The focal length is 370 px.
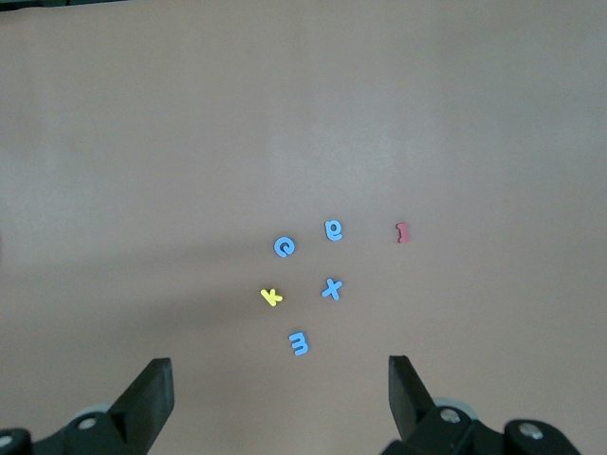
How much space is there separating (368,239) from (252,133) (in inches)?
9.96

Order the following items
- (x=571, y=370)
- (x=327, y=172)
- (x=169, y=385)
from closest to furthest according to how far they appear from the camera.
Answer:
(x=169, y=385) → (x=327, y=172) → (x=571, y=370)

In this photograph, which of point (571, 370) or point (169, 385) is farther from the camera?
point (571, 370)

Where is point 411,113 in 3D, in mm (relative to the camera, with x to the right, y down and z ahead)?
(169, -186, 586)

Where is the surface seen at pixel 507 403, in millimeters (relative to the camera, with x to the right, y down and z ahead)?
(352, 304, 632)

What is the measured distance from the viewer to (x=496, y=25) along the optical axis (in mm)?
576

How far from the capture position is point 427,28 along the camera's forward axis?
1.886 ft

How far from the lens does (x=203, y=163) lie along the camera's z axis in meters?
0.59

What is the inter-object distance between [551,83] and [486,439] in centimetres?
66.5

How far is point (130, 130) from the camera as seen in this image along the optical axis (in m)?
0.58

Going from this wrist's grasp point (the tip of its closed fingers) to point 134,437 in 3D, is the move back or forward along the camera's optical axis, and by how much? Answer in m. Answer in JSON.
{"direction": "back", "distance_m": 0.044}

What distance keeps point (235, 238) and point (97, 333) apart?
28.2 centimetres

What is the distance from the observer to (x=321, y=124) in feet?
1.92

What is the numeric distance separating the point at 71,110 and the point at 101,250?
22.7 centimetres

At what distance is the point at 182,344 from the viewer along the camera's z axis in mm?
611

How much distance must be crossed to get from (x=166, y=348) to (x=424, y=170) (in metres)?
0.52

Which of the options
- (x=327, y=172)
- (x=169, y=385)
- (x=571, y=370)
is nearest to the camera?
(x=169, y=385)

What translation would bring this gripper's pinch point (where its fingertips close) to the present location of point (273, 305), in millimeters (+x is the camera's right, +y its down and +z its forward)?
(-41, 66, 440)

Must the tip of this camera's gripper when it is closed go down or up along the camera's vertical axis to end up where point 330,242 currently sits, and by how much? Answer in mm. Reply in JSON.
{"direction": "up", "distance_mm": 38}

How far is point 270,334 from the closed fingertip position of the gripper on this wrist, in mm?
466

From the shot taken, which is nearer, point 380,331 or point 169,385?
point 169,385

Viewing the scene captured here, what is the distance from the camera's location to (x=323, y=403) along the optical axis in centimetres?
62.5

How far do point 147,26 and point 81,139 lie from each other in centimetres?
20.7

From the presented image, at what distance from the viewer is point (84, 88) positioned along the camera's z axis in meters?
0.57

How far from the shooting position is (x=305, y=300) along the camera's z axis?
1.998 ft

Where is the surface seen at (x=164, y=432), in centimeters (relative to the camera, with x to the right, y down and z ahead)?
(-24.1, 34.9, 62.2)

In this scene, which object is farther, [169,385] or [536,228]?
[536,228]
